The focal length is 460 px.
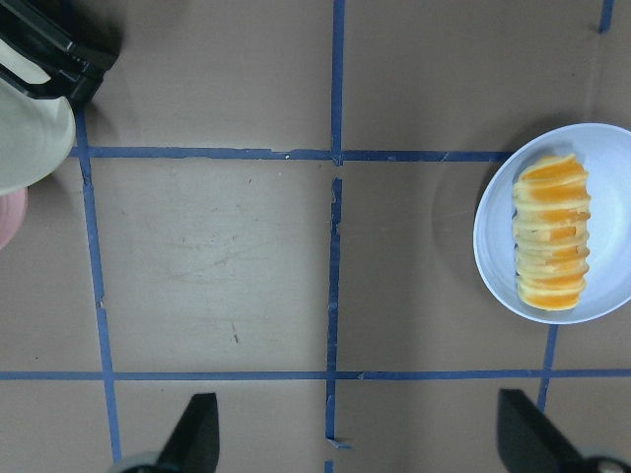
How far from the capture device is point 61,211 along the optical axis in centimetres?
44.7

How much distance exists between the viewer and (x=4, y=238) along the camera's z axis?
0.376 metres

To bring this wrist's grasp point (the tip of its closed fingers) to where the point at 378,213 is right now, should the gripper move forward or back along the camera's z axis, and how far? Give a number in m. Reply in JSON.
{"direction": "forward", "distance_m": 0.298}

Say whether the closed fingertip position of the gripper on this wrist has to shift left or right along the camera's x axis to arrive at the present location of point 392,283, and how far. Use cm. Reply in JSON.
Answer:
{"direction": "right", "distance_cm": 6.6}

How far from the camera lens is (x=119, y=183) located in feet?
1.449

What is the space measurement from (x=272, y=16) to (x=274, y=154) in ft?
0.398

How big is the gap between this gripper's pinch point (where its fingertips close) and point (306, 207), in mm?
307

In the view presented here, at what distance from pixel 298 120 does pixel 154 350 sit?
0.935 ft

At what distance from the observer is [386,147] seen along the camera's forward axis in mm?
441

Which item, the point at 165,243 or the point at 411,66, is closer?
the point at 411,66

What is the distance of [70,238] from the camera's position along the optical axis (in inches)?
17.89

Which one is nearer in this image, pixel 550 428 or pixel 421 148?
pixel 550 428

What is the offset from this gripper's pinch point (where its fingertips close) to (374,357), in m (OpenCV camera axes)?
(0.049, 0.073, 0.340)

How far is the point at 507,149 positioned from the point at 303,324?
0.272 metres

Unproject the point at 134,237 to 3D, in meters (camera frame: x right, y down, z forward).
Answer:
(-0.183, 0.000, 0.456)

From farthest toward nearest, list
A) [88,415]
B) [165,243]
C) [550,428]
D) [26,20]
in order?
[88,415], [165,243], [26,20], [550,428]

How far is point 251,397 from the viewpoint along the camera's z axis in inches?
20.01

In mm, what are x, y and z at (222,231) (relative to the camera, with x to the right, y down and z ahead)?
(-96, -7, 457)

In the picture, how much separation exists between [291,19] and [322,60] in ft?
0.147

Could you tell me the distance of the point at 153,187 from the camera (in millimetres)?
444

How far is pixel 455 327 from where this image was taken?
0.494 meters

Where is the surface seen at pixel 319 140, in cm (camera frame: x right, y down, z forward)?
(0.2, -9.4, 43.7)

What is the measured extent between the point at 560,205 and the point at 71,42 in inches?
16.91

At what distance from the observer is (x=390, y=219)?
0.460m

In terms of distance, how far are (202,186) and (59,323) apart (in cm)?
21.3

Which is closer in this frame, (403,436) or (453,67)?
(453,67)

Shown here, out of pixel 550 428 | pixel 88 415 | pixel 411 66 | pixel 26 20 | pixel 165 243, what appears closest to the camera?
pixel 550 428
